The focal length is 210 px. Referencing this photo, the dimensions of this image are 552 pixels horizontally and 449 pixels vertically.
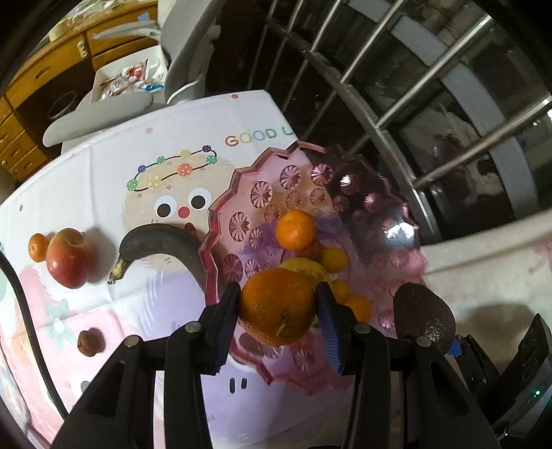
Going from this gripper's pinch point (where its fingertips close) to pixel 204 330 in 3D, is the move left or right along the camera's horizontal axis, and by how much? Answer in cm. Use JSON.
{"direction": "left", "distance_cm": 2.8}

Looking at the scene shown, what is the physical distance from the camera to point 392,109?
0.25 meters

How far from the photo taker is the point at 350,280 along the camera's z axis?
0.27 meters

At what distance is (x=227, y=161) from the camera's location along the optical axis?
274 mm

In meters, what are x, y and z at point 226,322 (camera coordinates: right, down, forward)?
(-0.021, 0.039, 0.087)

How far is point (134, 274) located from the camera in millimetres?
207

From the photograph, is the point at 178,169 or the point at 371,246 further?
the point at 371,246

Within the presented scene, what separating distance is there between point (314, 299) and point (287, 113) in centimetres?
54.3

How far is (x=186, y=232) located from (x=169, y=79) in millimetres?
344

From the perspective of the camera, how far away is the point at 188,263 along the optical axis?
20.9 centimetres

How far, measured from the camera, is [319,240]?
27.4 cm

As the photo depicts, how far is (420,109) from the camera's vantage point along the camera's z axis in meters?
0.24

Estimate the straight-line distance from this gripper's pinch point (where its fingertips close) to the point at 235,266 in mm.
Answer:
81

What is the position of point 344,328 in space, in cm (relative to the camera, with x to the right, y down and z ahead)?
(2.8, 3.9, 7.8)

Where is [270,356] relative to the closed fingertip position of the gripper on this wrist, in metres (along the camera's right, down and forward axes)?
(-0.004, 0.078, 0.044)

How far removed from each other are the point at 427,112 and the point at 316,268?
1.001ft

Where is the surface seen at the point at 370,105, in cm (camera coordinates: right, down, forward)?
(17.1, -23.1, 30.2)

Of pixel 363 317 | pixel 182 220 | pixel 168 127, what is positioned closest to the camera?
pixel 363 317

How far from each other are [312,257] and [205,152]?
0.20 metres

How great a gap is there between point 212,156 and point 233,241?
0.14m

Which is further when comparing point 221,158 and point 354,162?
point 221,158

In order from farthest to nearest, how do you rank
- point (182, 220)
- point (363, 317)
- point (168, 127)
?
1. point (168, 127)
2. point (182, 220)
3. point (363, 317)

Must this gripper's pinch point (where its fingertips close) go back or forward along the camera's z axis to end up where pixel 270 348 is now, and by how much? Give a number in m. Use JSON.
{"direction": "forward", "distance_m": 0.053}

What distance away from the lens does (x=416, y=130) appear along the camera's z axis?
27.2 cm

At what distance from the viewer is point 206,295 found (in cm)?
16.2

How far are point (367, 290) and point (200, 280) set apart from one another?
214mm

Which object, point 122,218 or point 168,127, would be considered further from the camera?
point 168,127
